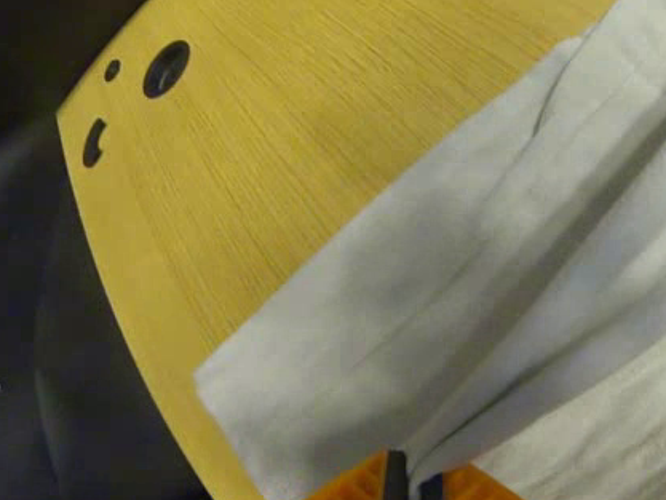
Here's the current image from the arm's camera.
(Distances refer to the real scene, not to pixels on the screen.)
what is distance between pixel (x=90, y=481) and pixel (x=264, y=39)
50.1 centimeters
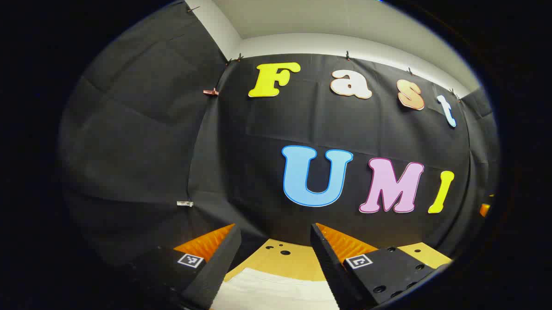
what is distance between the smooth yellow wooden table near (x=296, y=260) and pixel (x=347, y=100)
100.3 centimeters
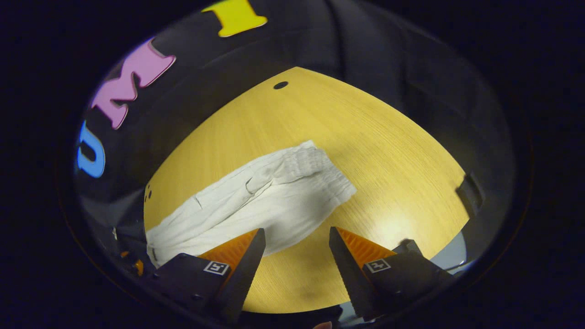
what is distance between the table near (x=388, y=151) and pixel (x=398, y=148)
2.0 centimeters
